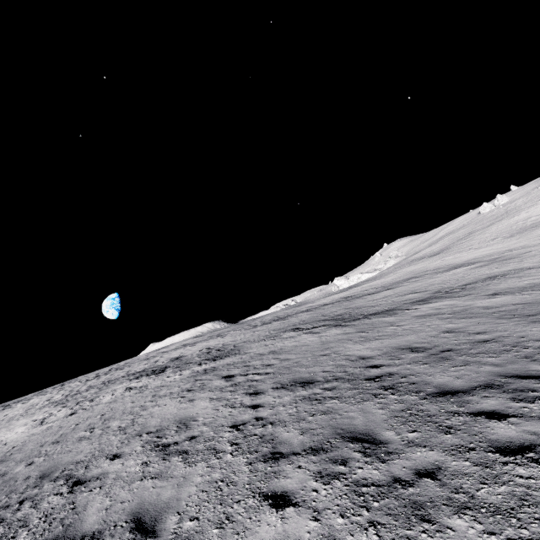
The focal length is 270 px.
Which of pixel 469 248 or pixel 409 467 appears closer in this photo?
pixel 409 467

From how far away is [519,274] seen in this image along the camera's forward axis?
1923 centimetres

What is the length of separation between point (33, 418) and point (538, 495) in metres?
29.5

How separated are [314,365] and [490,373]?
5.82 metres

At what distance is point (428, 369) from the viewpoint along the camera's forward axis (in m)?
7.74

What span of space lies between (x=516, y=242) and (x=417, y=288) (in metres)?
20.2

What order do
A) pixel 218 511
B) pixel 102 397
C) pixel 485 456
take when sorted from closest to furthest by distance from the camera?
pixel 485 456 < pixel 218 511 < pixel 102 397

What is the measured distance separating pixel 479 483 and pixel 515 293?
14943 millimetres

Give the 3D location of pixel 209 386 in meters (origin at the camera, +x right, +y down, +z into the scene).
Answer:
(-2.72, 5.27, 12.17)

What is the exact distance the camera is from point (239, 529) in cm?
397

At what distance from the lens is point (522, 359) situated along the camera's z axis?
6.85m

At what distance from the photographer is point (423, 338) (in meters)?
10.7

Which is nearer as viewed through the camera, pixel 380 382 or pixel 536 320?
pixel 380 382

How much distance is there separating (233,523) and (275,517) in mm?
677

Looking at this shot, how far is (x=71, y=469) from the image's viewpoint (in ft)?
25.5

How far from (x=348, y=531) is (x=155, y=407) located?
10078mm

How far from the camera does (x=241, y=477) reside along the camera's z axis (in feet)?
16.9

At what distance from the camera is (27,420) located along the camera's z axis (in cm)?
2138

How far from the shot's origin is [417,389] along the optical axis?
6719mm

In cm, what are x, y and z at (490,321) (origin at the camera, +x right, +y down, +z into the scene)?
(872, 205, 1067)

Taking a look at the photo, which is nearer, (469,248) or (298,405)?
(298,405)

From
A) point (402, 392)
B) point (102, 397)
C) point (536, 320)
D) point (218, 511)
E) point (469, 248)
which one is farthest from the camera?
point (469, 248)

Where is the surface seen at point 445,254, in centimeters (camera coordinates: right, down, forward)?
(3044, -271, 4694)
